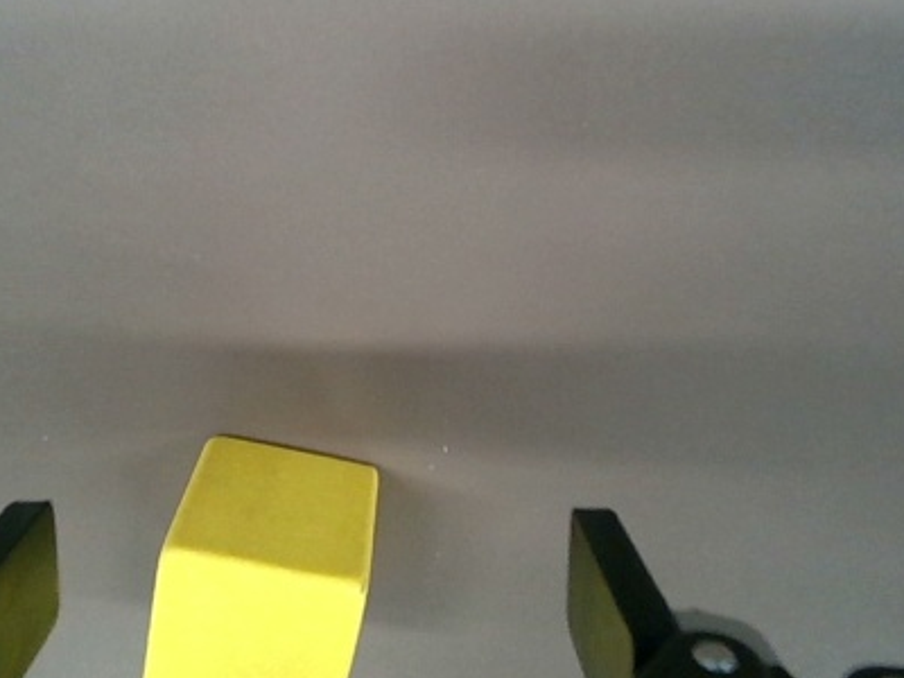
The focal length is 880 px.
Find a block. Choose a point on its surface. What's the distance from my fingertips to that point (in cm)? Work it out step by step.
Where the fingertips would meet: pixel (321, 530), depth ~ 16.4 cm
Block: pixel (265, 615), depth ~ 20.6 cm
Ahead = object depth - fingertip depth = 20.6 - 16.4 = 4.2 cm
Right of the fingertips ~ -1.6 cm
Down from the fingertips ~ 3.6 cm
Distance = sqrt(ahead**2 + right**2 + down**2) = sqrt(4.2**2 + (-1.6)**2 + 3.6**2) = 5.8 cm
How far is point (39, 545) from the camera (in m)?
0.145
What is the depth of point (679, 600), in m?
0.255
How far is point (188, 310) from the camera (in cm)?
23.7
